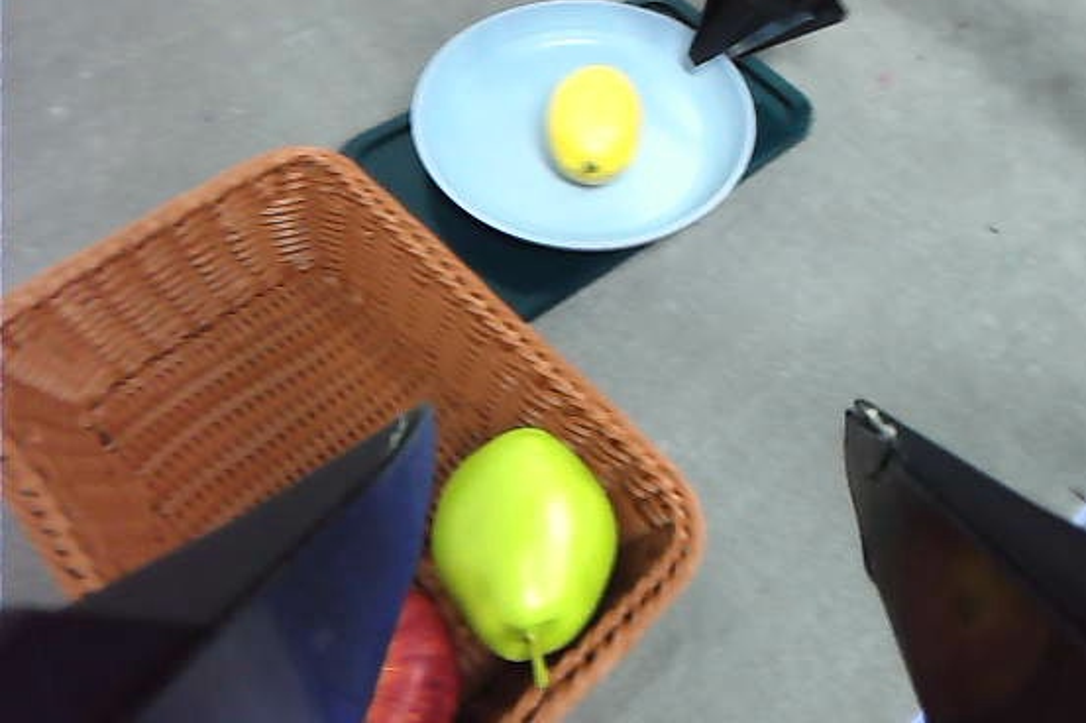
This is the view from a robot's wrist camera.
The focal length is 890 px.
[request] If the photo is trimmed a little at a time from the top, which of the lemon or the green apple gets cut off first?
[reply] the lemon
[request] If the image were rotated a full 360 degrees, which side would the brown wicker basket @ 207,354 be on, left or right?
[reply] left
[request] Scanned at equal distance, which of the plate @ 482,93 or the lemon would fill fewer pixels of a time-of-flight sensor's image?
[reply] the lemon
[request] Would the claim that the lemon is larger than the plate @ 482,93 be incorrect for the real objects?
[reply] yes
